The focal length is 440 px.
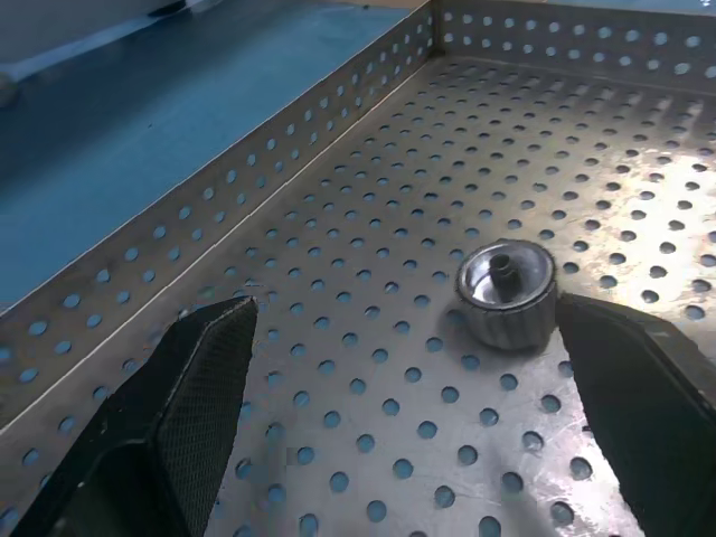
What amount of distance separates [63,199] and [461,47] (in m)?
0.297

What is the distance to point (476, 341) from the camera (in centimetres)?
16.8

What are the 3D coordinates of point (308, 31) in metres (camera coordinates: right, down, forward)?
(-0.049, -0.225, 0.407)

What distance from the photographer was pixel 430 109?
0.952ft

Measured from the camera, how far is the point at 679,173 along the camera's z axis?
0.212 m

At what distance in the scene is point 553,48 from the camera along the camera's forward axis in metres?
0.291

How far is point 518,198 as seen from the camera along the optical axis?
0.218 m

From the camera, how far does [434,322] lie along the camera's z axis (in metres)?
0.177

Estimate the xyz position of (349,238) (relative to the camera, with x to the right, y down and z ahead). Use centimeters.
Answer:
(-0.5, -1.5, 21.7)

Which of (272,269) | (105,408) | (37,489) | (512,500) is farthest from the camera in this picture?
(272,269)

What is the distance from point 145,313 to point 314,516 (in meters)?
0.121

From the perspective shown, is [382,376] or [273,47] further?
[273,47]

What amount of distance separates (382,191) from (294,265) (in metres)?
0.065

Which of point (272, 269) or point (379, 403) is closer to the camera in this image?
point (379, 403)

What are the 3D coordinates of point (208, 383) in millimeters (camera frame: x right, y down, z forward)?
(-26, 19, 74)

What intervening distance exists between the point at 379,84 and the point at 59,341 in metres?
0.240

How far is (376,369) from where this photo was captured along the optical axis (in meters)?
0.167

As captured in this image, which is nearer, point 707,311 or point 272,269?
point 707,311

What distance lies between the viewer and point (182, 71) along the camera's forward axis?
0.392 m

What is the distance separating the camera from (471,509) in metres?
0.131

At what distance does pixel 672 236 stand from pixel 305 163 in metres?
0.190

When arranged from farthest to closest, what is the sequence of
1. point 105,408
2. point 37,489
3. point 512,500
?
point 37,489, point 512,500, point 105,408

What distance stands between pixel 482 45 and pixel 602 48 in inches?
3.15
